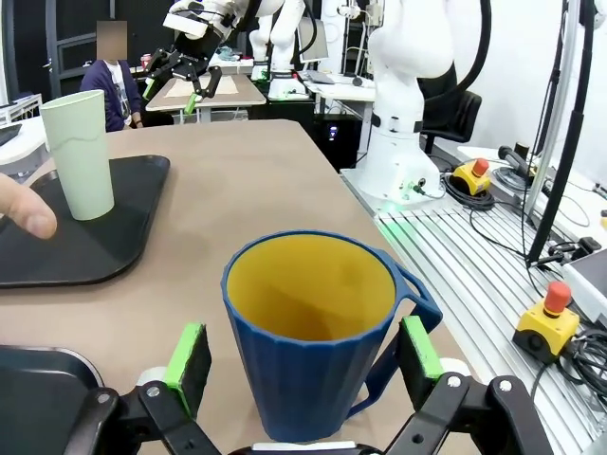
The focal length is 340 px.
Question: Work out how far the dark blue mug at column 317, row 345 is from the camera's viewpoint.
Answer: 11.9 cm.

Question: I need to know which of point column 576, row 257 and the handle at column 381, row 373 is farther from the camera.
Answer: Point column 576, row 257.

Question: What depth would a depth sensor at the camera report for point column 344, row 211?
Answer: 44.7 cm.

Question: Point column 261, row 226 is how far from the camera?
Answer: 40.4 cm.

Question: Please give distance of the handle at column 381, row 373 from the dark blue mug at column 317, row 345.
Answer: 10.0 cm.

